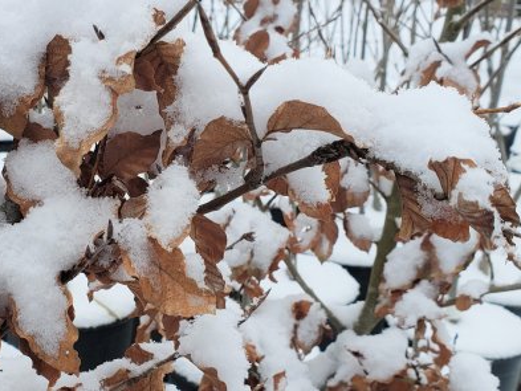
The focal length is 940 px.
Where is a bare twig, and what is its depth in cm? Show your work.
Pixel: (285, 170)
Edge pixels: (196, 210), (353, 145)
Apparent span = √((353 − 196)² + (210 − 145)²) = 170 px
True span ≈ 12.7 cm
Depth = focal length × true span / apparent span = 940 × 12.7 / 170 = 70.2 cm
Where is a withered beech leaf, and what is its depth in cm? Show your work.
Pixel: (304, 119)
Edge pixels: (269, 115), (353, 138)
Apparent span = √((353 − 269)² + (138 − 115)²) = 87 px
True span ≈ 6.1 cm
Depth = focal length × true span / apparent span = 940 × 6.1 / 87 = 65.9 cm
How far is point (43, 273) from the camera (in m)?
0.708
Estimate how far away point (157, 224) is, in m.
0.662
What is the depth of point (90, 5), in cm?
72.0
